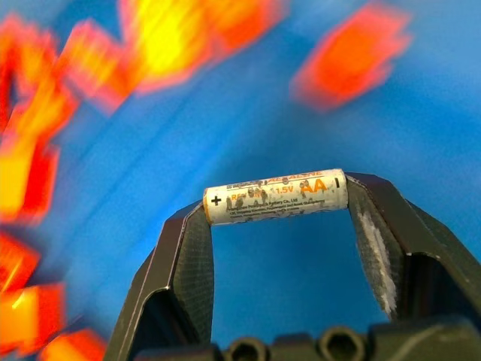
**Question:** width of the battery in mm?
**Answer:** 13 mm

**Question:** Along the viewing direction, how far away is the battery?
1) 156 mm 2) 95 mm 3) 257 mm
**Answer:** 2) 95 mm

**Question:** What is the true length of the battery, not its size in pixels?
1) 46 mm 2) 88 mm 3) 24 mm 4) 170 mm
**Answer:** 1) 46 mm

